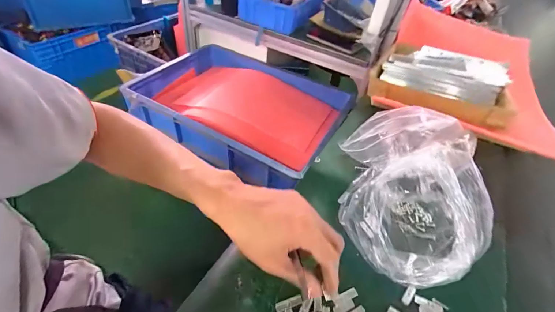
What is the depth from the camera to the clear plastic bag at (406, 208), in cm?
37.6
